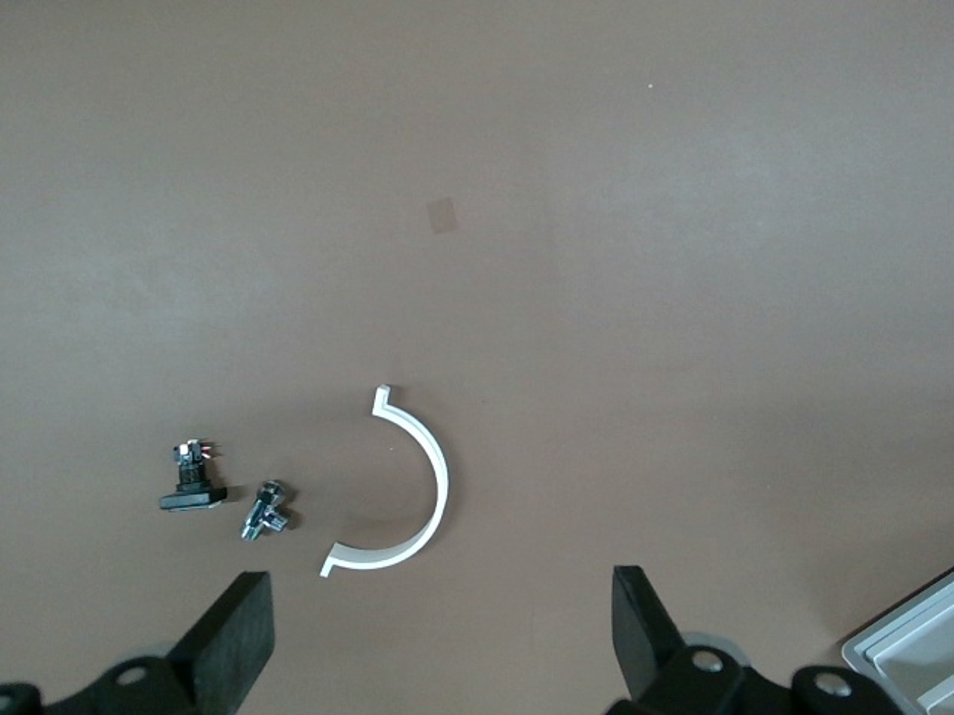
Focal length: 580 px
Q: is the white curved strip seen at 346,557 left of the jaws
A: Yes
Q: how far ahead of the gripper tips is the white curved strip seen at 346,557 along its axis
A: 38.3 centimeters
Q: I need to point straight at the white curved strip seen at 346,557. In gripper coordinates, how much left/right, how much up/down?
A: 12.2 centimeters left, then 16.0 centimeters down
